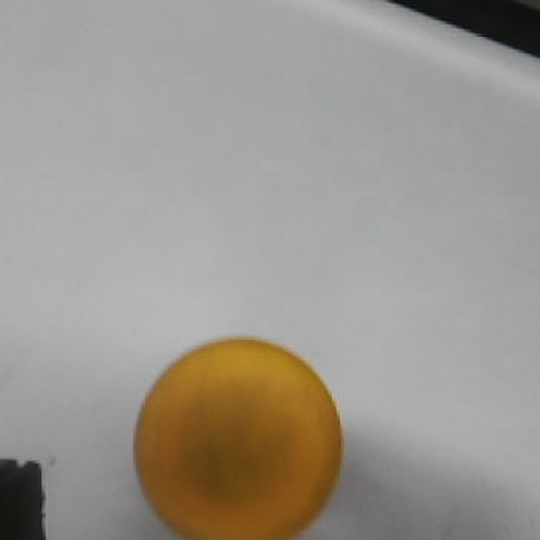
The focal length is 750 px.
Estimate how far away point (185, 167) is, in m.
0.232
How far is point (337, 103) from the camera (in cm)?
24.3
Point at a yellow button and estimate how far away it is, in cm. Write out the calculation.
Position in the image: (237, 436)
Opposite edges: (135, 445), (341, 445)
Span in the image = 341 - 135 = 206 px
True span ≈ 3.9 cm
Depth = focal length * true span / span in the image = 750 * 3.9 / 206 = 14.2 cm
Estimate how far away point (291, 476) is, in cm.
13.9
